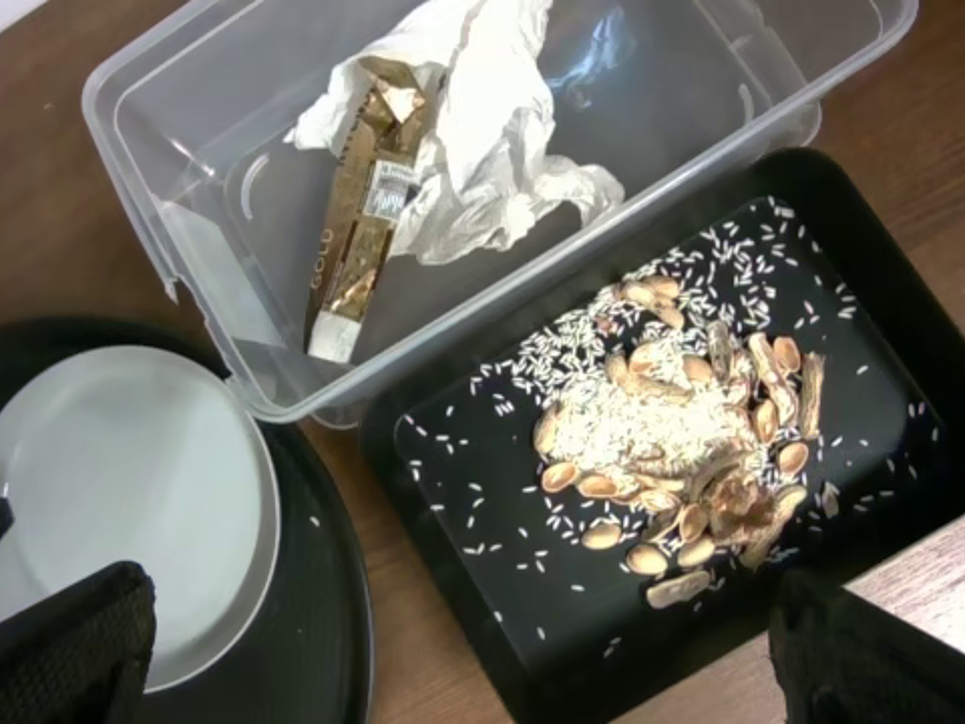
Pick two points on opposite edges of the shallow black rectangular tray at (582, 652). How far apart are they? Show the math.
Real size ≈ 27.4 cm
Edge pixels: (439, 582), (930, 295)
Size in pixels = √((930 - 439)² + (582 - 295)²) = 569 px
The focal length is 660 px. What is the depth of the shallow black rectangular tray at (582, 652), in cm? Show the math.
Distance from the camera = focal length × real size / size in pixels = 660 × 27.4 / 569 = 31.8 cm
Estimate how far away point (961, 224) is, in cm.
34.1
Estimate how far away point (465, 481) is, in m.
0.35
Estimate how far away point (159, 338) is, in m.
0.37
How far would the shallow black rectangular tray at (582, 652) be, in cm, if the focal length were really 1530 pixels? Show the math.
Distance from the camera = focal length × real size / size in pixels = 1530 × 27.4 / 569 = 73.7 cm
